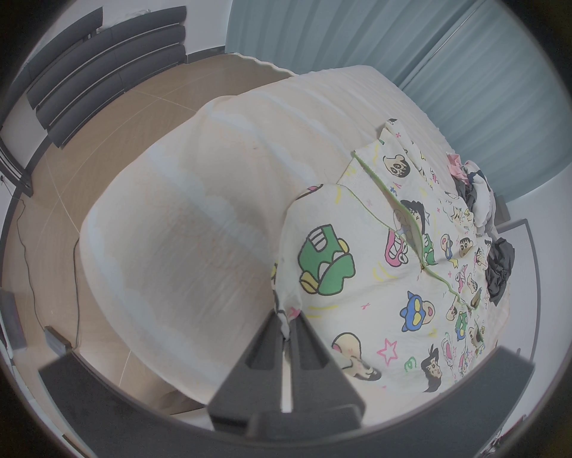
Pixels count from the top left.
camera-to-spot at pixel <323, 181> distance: 127 millimeters
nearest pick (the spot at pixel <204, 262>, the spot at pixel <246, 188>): The spot at pixel <204, 262>
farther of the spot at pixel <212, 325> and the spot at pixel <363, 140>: The spot at pixel <363, 140>
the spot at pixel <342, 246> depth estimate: 105 millimeters
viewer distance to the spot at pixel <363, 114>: 226 millimeters
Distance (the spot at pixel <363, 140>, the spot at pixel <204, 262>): 230 millimeters
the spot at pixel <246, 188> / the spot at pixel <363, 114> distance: 276 millimeters
